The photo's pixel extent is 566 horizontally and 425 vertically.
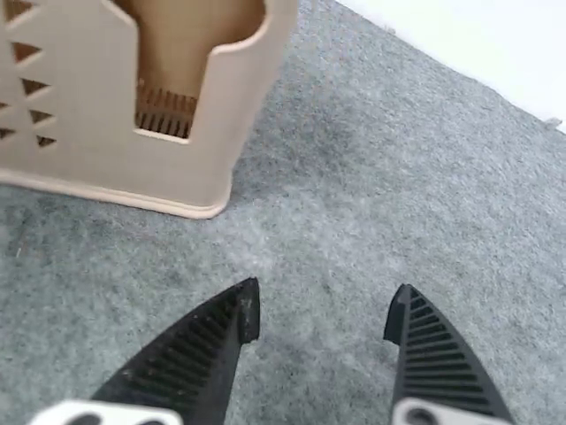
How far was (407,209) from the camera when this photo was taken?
0.25m

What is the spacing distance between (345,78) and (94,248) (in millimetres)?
210

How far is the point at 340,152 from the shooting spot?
0.846ft

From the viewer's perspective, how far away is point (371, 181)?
9.94 inches

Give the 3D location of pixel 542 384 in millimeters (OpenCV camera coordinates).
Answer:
(143, 92, 215)

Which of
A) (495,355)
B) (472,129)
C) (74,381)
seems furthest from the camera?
(472,129)

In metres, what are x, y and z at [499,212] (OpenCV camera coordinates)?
(0.149, -0.001, 0.271)

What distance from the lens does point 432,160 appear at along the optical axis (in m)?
0.28

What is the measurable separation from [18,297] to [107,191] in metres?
0.06

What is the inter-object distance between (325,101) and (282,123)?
1.67 inches

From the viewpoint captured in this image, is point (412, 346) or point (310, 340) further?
point (310, 340)

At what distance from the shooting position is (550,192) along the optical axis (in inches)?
11.75

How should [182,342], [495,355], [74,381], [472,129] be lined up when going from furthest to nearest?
1. [472,129]
2. [495,355]
3. [74,381]
4. [182,342]

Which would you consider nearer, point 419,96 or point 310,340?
point 310,340

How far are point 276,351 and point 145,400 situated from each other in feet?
0.38

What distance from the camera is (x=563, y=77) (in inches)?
13.68

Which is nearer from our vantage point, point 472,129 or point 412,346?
point 412,346

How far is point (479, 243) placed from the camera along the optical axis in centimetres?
25.2

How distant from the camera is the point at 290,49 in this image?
0.29 m

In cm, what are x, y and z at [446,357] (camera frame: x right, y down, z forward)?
(4.2, 3.6, 10.1)

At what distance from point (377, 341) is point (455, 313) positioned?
5.2 centimetres

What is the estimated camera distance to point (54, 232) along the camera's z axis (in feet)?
0.60

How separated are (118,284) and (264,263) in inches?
2.77
